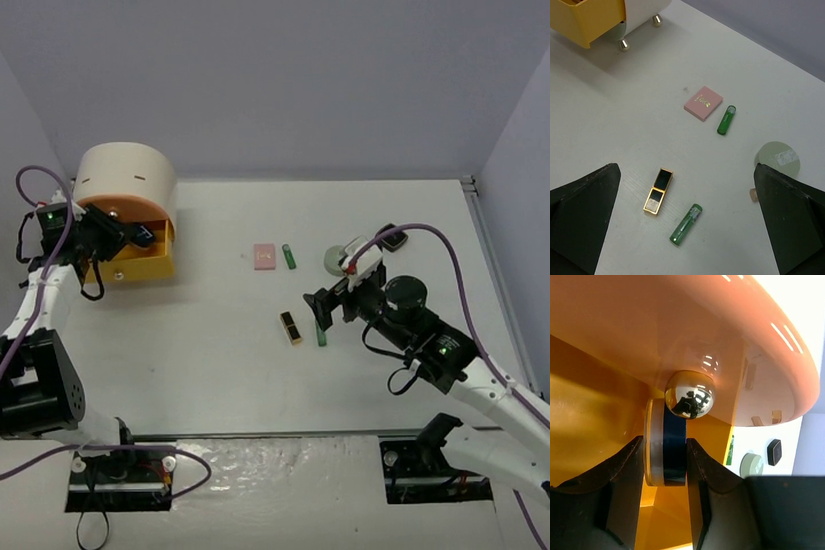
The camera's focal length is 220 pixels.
[INFO] hand lateral shift for the gold knob at (690,394): 12 millimeters right
[INFO] lateral gap to the blue compact at (673,447): 5 millimeters right
